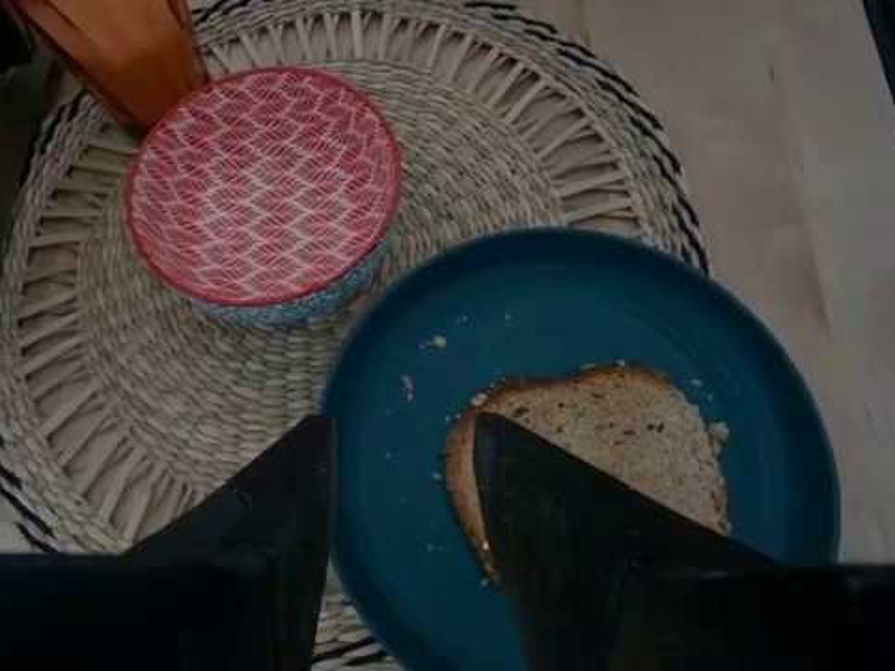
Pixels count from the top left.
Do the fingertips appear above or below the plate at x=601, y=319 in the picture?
below
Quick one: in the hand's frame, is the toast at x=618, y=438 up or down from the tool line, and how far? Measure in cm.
down 6.9
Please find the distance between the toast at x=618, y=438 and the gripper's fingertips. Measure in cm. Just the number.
17.5
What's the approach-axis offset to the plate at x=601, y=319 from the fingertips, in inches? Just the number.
6.5
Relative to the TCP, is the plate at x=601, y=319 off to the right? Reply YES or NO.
YES
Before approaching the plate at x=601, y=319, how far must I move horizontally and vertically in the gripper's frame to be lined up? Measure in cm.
right 9.9, down 2.9
